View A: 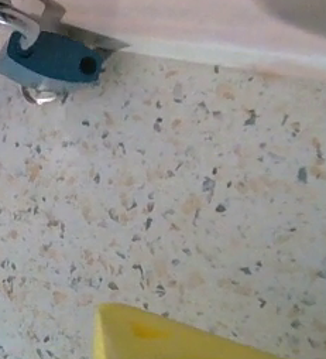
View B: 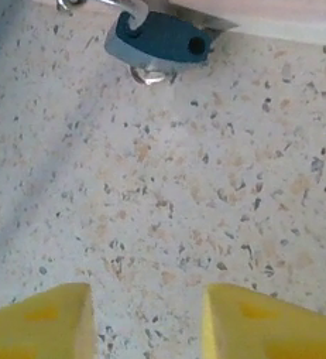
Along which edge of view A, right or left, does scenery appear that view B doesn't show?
right
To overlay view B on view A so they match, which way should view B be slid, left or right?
left
